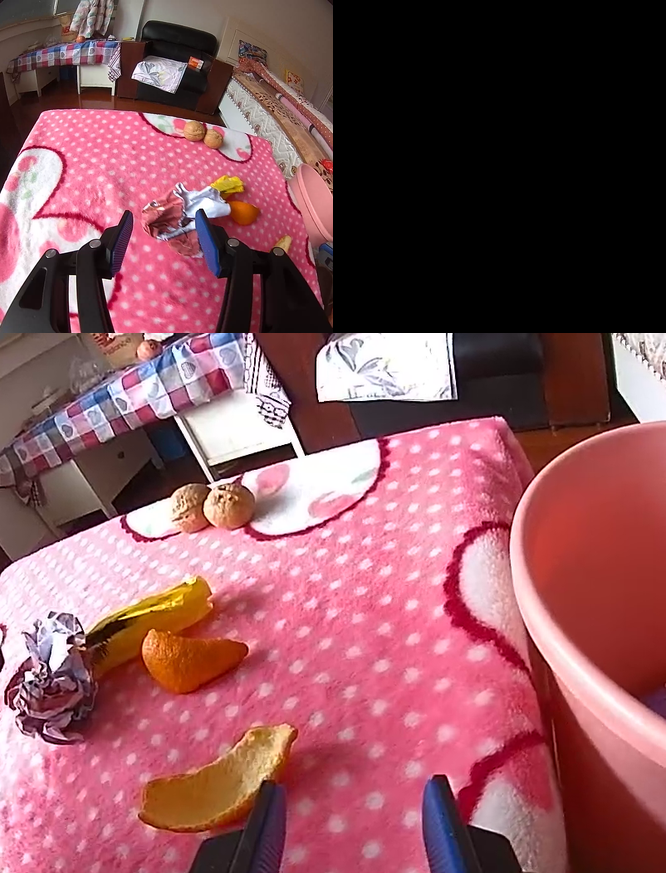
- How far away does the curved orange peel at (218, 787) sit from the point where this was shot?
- It's 18.8 centimetres away.
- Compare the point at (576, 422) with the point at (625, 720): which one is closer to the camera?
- the point at (625, 720)
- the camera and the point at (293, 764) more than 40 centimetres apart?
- no
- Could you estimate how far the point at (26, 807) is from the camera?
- Around 23.1 centimetres.
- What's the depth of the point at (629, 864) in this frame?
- Looks like 19.9 centimetres.
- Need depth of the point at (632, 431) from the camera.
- 22.7 centimetres.
